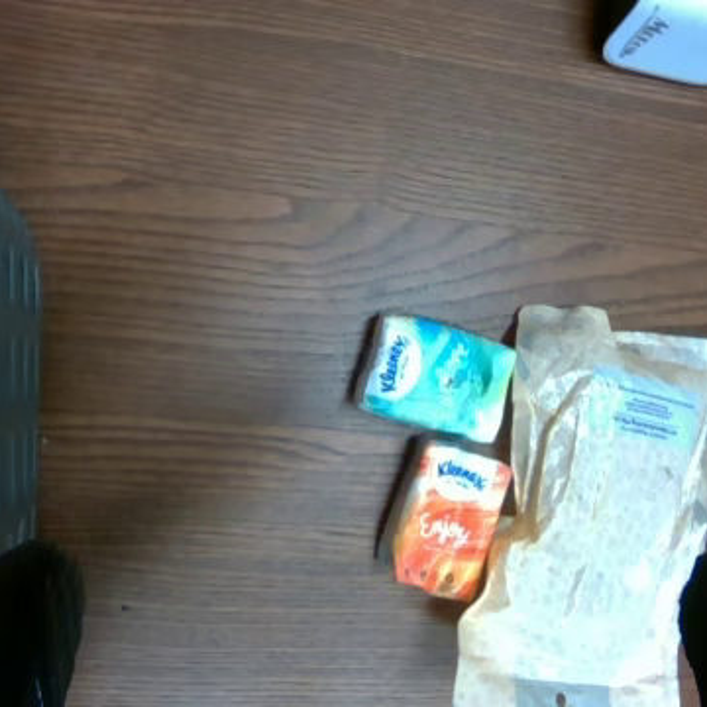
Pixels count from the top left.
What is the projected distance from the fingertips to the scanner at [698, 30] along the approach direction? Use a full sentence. Ignoring sideways offset, the scanner at [698, 30] is ahead of the fingertips along the gripper's axis by 30.9 cm.
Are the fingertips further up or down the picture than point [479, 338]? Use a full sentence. In the picture, the fingertips appear further down.
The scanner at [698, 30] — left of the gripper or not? no
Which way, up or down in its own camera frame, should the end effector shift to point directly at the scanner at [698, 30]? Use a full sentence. In this camera frame, the fingers aim at the scanner at [698, 30] once they move up.
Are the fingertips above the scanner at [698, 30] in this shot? No.
